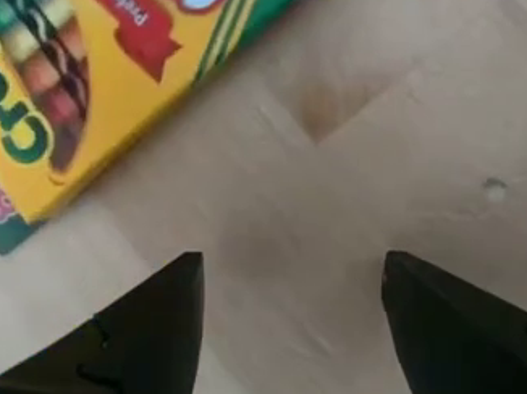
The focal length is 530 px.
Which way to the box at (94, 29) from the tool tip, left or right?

Left

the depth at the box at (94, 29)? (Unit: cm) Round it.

About 11 cm

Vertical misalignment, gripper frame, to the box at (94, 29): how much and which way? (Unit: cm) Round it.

Up: 5 cm

